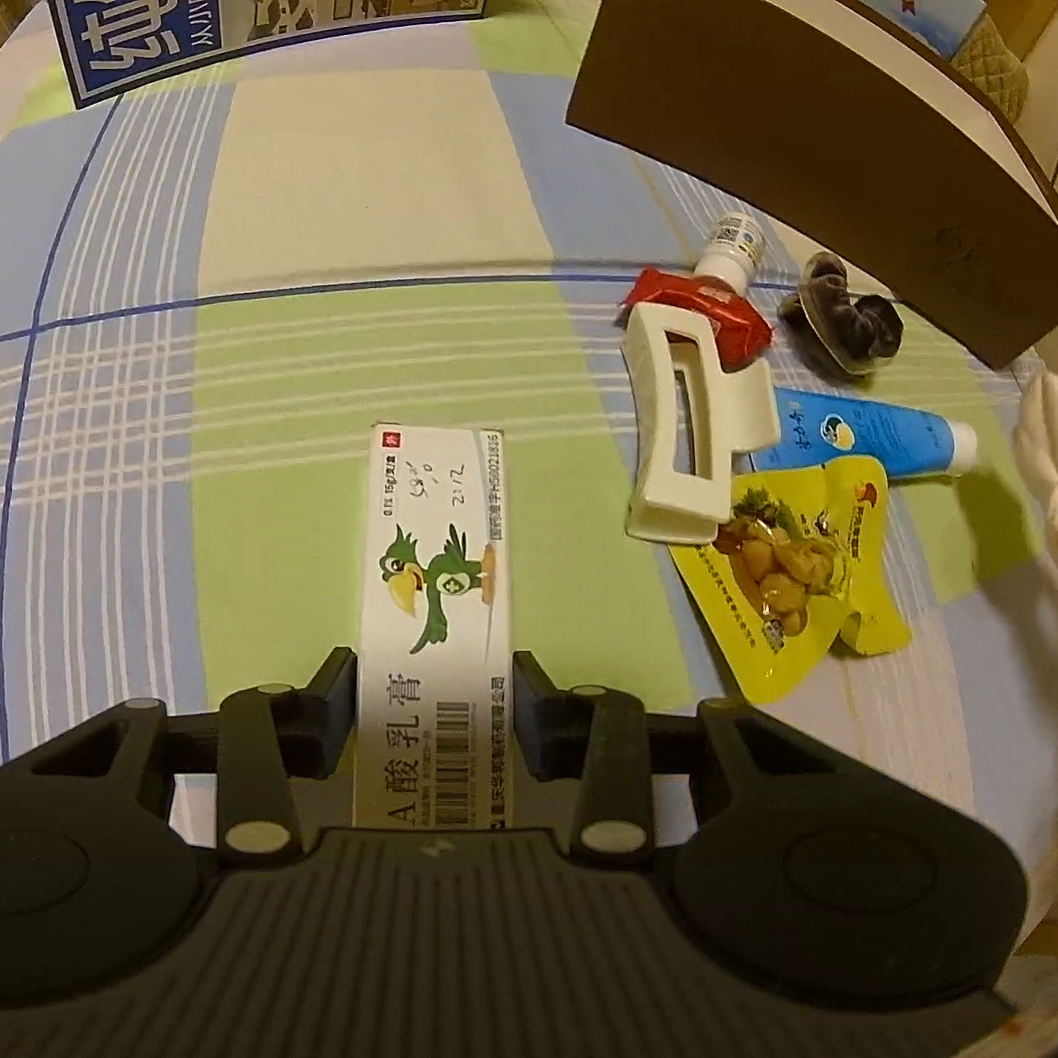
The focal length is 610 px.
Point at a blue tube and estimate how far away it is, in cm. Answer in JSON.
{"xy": [910, 442], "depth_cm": 21.1}
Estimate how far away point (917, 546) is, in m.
0.213
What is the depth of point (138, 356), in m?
0.197
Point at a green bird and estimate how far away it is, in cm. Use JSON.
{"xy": [453, 574], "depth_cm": 16.1}
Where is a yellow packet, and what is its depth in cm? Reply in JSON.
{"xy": [788, 578], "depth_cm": 17.4}
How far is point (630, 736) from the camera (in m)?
0.085
